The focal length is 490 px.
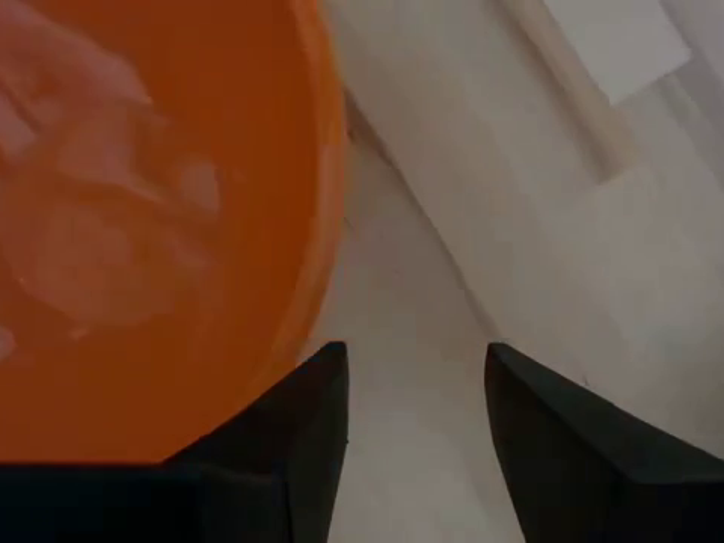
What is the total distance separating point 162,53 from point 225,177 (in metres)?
0.057

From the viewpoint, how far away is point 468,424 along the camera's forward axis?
0.681 feet

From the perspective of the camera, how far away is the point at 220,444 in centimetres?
6.2

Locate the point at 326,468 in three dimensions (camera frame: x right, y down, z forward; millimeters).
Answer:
(-6, 31, 78)

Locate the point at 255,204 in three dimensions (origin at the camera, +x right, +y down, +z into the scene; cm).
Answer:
(-4.3, -2.7, 19.8)

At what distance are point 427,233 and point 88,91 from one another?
0.159 m

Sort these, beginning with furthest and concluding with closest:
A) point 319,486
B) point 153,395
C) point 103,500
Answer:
point 153,395, point 319,486, point 103,500

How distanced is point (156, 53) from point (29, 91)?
0.062m

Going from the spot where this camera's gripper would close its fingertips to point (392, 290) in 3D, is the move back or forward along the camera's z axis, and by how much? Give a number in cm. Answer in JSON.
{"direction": "forward", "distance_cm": 10.3}

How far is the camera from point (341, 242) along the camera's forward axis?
214 mm

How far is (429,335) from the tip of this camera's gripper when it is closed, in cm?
10.3

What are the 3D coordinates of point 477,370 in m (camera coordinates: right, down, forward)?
(0.049, 0.042, 0.208)

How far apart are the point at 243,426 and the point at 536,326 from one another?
16.7 centimetres

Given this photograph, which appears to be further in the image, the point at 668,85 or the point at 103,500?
the point at 668,85

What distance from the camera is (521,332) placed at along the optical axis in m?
0.207

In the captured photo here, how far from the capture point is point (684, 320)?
0.665 ft

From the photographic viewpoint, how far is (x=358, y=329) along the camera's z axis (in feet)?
0.695

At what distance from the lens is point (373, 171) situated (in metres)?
0.214

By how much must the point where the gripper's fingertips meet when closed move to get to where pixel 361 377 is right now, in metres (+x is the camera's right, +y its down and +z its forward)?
(-0.013, 0.027, 0.102)

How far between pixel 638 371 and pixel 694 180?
0.085m

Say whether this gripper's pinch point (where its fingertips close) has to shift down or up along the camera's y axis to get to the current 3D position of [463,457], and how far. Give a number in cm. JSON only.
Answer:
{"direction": "down", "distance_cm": 6.1}

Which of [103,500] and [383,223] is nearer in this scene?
[103,500]

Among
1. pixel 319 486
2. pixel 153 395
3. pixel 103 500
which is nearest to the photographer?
pixel 103 500

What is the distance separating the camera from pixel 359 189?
21.4cm

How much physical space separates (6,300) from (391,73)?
0.199 m

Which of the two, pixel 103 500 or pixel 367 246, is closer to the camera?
pixel 103 500

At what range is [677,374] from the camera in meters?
0.202
